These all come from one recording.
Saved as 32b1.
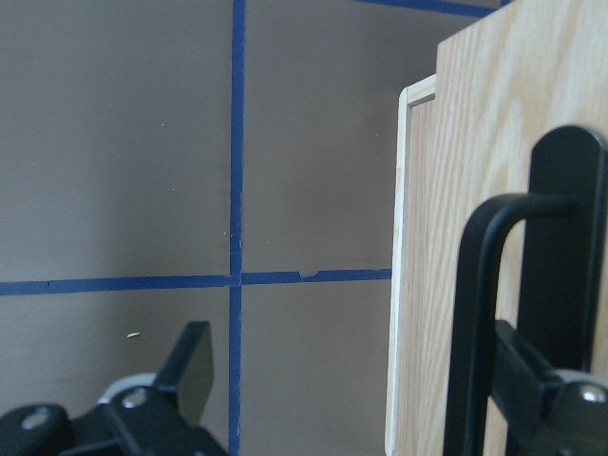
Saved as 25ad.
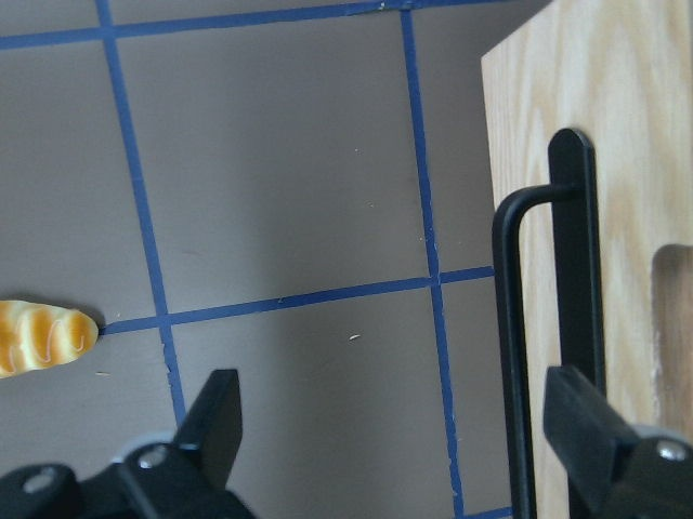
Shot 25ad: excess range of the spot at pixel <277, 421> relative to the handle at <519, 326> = 27 cm.
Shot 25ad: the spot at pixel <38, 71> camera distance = 40 cm.
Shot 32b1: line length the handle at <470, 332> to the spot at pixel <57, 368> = 33 cm.
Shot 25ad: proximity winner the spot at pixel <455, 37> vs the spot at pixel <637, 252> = The spot at pixel <637, 252>.
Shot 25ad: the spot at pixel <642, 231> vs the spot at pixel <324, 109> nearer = The spot at pixel <642, 231>.
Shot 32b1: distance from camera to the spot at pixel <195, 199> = 35 cm.
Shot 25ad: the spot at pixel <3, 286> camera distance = 42 cm.
